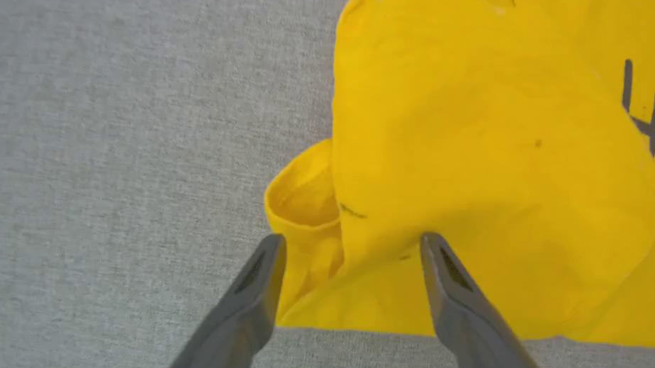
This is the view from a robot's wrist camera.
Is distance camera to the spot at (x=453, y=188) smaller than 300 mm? Yes.
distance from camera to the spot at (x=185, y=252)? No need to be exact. Roughly 135 mm.
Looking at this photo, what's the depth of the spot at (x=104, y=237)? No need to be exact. Roughly 136 mm.
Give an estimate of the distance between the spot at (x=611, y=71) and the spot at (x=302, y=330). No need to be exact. Roughly 172 mm.
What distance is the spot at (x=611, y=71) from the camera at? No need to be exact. Roughly 141 mm.
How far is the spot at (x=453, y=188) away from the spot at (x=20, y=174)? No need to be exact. Roughly 159 mm.
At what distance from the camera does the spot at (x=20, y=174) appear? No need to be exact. Roughly 139 mm.
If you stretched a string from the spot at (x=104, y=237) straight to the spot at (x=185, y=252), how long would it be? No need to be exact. Roughly 30 mm.
